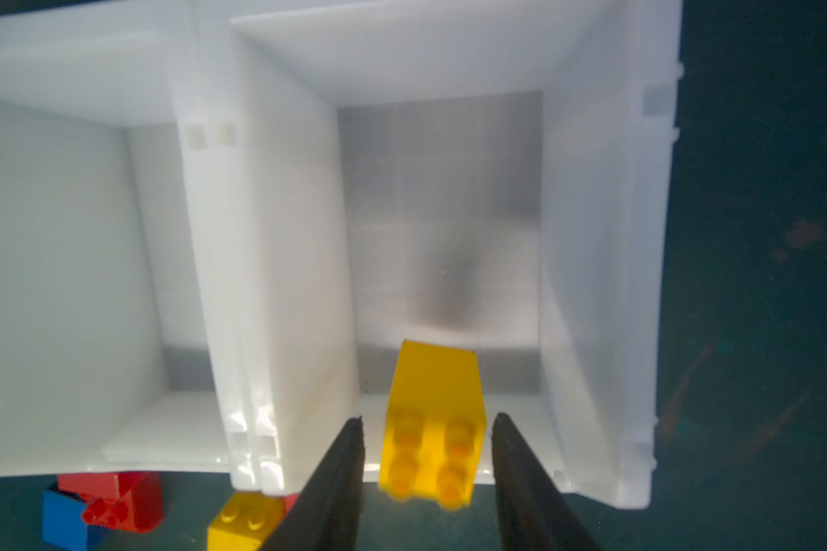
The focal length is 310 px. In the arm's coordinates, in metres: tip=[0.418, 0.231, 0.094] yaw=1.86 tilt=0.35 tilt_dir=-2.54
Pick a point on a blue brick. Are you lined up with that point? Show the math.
Blue brick: pixel (66, 532)
Spot straight below the gripper: (418, 428)
Error right in the image ≈ -0.240 m
Error up in the image ≈ -0.130 m
Image right, in the arm's axes = (cos(yaw), sin(yaw)) = (cos(1.86), sin(1.86)) = (-0.285, 0.958)
Image up, in the arm's axes = (-sin(yaw), cos(yaw)) = (-0.958, -0.285)
Move = error right × image right + error up × image up = -0.240 × (-0.285, 0.958) + (-0.130) × (-0.958, -0.285) = (0.193, -0.193) m
Target = tip + move = (0.418, 0.231) + (0.193, -0.193) = (0.611, 0.038) m
Distance to move = √(0.193² + (-0.193)²) = 0.273 m
Lined up (within 0.02 m)? 0.273 ≥ 0.02, so no
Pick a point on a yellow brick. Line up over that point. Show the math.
Yellow brick: pixel (436, 419)
Spot straight below the gripper: (418, 428)
Error right in the image ≈ 0.005 m
Error up in the image ≈ 0.003 m
Image right, in the arm's axes = (cos(yaw), sin(yaw)) = (cos(1.86), sin(1.86)) = (-0.285, 0.958)
Image up, in the arm's axes = (-sin(yaw), cos(yaw)) = (-0.958, -0.285)
Move = error right × image right + error up × image up = 0.005 × (-0.285, 0.958) + 0.003 × (-0.958, -0.285) = (-0.004, 0.004) m
Target = tip + move = (0.418, 0.231) + (-0.004, 0.004) = (0.414, 0.235) m
Distance to move = √((-0.004)² + 0.004²) = 0.006 m
Lined up before the move (within 0.02 m)? 0.006 < 0.02, so yes
